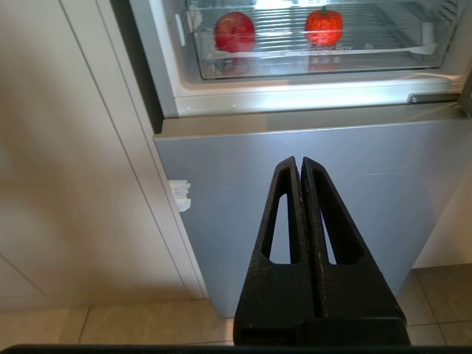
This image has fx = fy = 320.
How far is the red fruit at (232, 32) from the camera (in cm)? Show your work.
Actual size ≈ 7.1 cm
Edge pixels: (214, 33), (254, 31)
Size in pixels = √((254 − 214)² + (33 − 31)²) = 40 px
Depth = focal length × actual size ÷ size in pixels = 320 × 7.1 ÷ 40 = 56.8 cm
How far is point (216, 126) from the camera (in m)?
0.547
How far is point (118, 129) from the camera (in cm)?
60.7
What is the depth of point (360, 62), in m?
0.582
